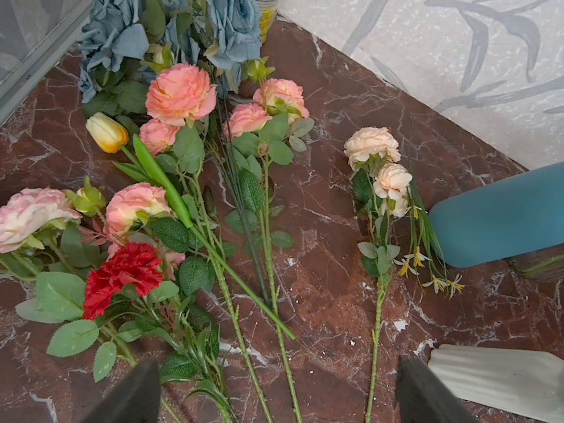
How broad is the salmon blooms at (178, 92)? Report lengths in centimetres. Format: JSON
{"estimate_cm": 6.7}
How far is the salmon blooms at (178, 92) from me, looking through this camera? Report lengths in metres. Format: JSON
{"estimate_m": 0.317}
